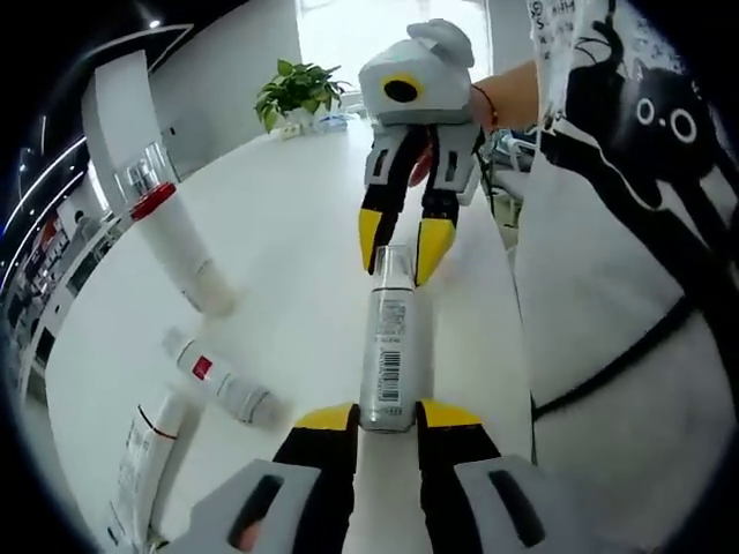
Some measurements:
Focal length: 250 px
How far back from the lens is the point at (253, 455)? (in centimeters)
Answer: 11.4 cm
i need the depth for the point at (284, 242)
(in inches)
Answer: 10.3 in
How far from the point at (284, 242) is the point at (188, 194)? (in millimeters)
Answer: 612 mm
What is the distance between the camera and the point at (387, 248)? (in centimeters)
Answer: 16.8 cm
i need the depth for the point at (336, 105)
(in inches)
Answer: 31.1 in
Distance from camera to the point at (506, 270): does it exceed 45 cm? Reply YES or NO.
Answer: NO
